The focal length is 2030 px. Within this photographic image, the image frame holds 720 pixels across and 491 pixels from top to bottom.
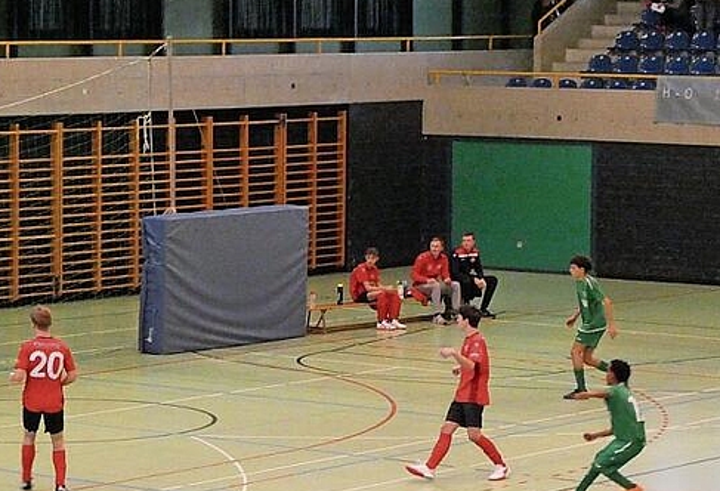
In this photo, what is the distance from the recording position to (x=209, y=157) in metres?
36.5

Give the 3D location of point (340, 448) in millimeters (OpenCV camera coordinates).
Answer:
(-198, 2092, 20894)

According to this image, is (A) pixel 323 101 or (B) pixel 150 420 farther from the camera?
(A) pixel 323 101

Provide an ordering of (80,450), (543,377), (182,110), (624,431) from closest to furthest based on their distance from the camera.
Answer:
(624,431) < (80,450) < (543,377) < (182,110)

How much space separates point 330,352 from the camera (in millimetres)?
28448

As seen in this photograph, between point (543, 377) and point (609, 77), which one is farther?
point (609, 77)

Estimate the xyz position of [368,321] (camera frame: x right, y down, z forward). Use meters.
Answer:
(0.14, 1.19, 31.71)

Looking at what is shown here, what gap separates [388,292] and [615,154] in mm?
9084

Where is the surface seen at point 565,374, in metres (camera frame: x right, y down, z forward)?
(2.66, 1.67, 26.33)

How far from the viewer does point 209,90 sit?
36039 millimetres

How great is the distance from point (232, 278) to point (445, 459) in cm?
932

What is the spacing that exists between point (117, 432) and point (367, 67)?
18172 millimetres

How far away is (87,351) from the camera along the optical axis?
2840 cm

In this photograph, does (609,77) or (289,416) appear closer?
(289,416)

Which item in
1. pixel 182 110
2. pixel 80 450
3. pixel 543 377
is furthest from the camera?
pixel 182 110

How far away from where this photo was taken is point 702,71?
38360 millimetres

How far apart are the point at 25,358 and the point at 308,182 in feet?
67.5

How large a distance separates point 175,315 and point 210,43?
31.7 feet

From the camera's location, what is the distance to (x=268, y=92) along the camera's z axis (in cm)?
3709

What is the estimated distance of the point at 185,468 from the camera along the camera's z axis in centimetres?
1989

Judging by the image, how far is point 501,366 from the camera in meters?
27.1

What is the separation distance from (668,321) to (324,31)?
1205 cm

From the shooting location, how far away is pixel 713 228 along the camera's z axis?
3744cm
